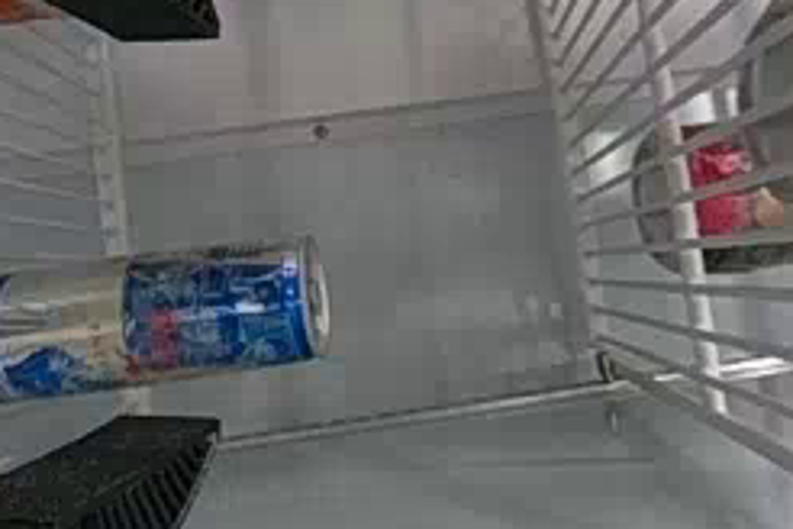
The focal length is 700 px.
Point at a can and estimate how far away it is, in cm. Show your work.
Position in the image: (149, 317)
Edge pixels: (135, 258), (153, 383)
Size in the image = sqrt((153 - 135)**2 + (383 - 258)**2) = 126 px
True size ~ 4.9 cm
Distance = focal length * true size / size in the image = 700 * 4.9 / 126 = 27.2 cm
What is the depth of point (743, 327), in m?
0.459
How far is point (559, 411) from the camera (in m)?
0.388
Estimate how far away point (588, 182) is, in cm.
43.3
